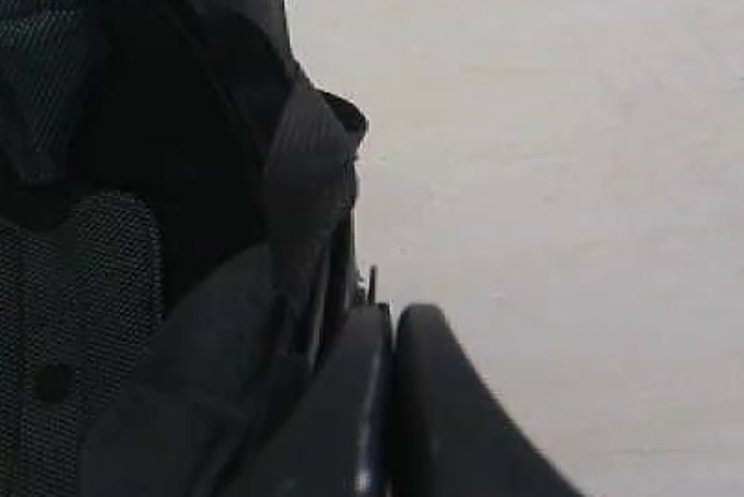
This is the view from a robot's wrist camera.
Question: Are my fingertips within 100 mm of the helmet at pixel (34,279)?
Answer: nope

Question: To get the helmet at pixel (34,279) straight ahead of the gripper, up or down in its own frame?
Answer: down

